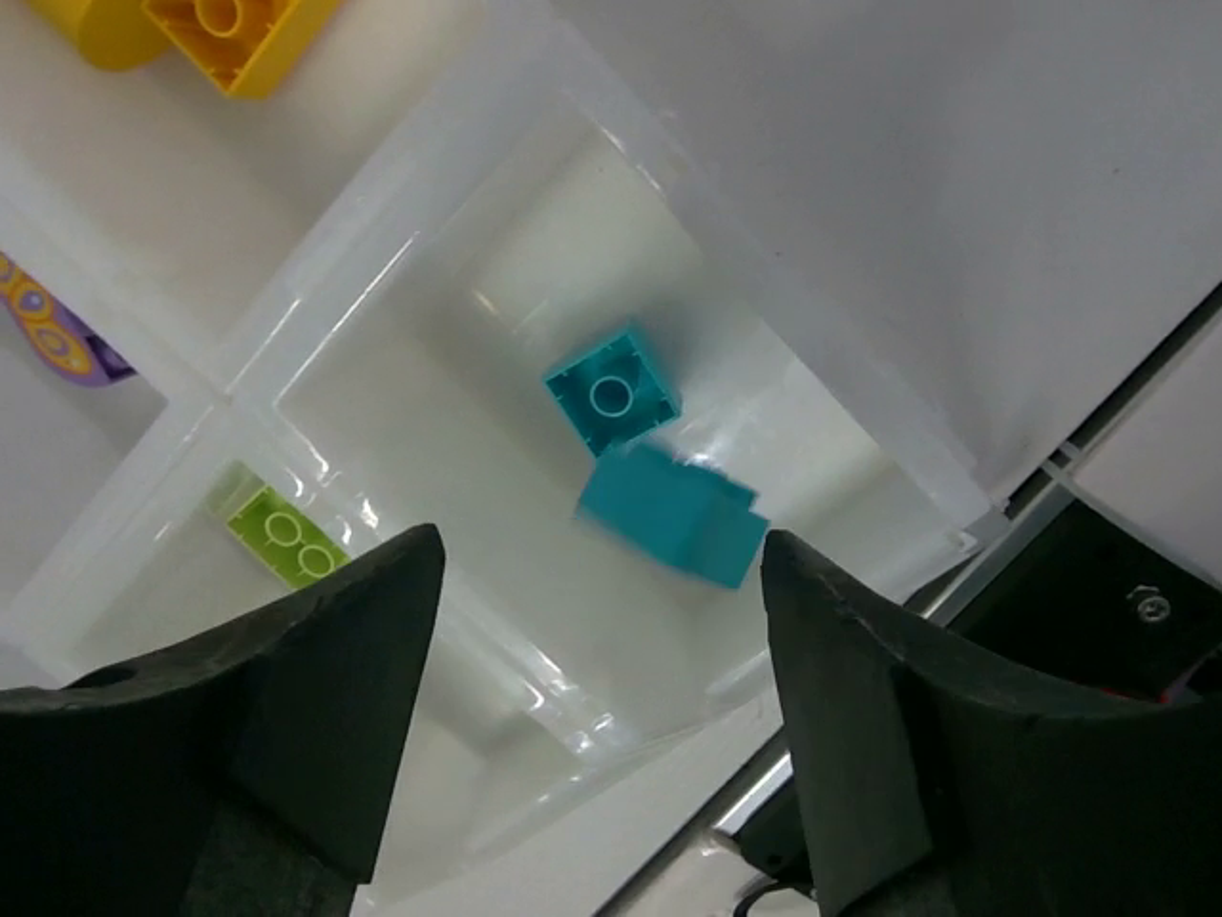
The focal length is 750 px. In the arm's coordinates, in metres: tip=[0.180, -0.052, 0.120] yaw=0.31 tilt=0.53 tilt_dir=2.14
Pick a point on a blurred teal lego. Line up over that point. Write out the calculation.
Blurred teal lego: pixel (669, 512)
Where the gripper would land: (643, 440)
Offset right in the image ≈ 0.008 m
Offset up in the image ≈ -0.017 m
Image right, in the arm's axes = (cos(yaw), sin(yaw)) = (cos(0.31), sin(0.31)) = (0.952, 0.305)
Image up, in the arm's axes = (-sin(yaw), cos(yaw)) = (-0.305, 0.952)
Move = offset right × image right + offset up × image up = 0.008 × (0.952, 0.305) + (-0.017) × (-0.305, 0.952) = (0.013, -0.014) m
Goal = tip + move = (0.180, -0.052) + (0.013, -0.014) = (0.193, -0.066) m
Distance to move = √(0.013² + (-0.014)²) = 0.019 m
Lined up to begin with (within 0.02 m)? 0.019 < 0.02, so yes
